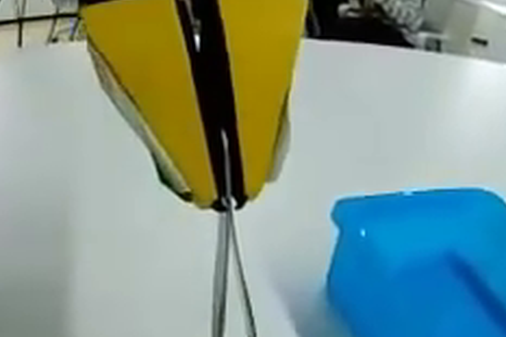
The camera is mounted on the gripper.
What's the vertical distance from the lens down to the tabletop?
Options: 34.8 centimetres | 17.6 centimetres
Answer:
17.6 centimetres
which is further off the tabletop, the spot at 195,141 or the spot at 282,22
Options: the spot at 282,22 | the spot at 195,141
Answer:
the spot at 282,22
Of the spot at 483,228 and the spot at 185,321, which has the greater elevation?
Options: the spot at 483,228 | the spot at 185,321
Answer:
the spot at 483,228
